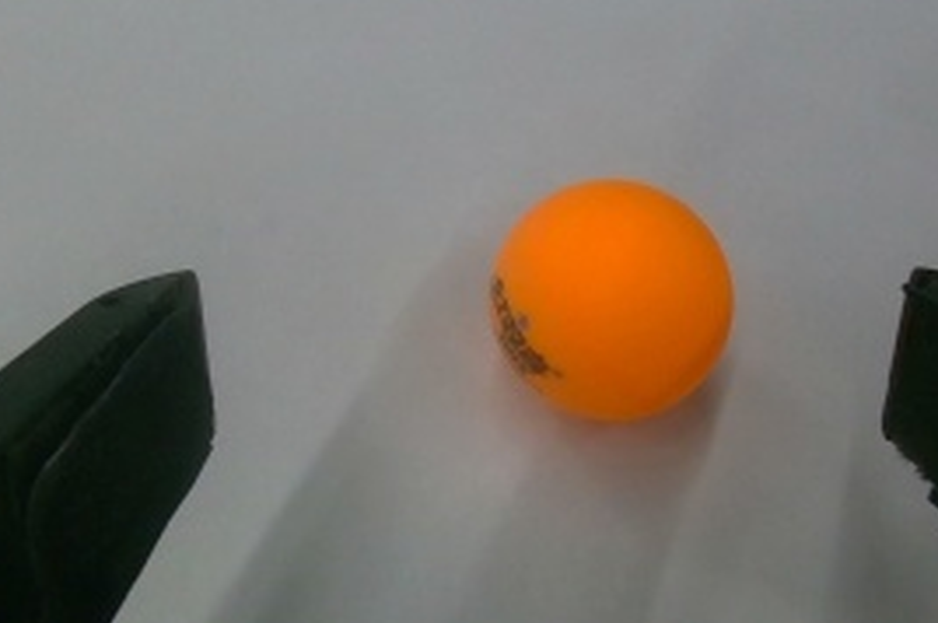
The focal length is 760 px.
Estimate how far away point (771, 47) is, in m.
0.219
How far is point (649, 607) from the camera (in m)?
0.118
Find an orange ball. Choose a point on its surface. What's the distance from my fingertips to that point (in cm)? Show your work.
Where the fingertips would meet: at (534, 306), depth: about 11.4 cm
Orange ball: at (610, 302), depth: about 11.2 cm
Forward = object depth - fingertip depth = 11.2 - 11.4 = -0.2 cm
Right of the fingertips: about 1.1 cm
Down from the fingertips: about -0.1 cm
Distance = sqrt(forward^2 + right^2 + down^2) = sqrt((-0.2)^2 + 1.1^2 + (-0.1)^2) = 1.1 cm
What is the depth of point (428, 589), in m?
0.117
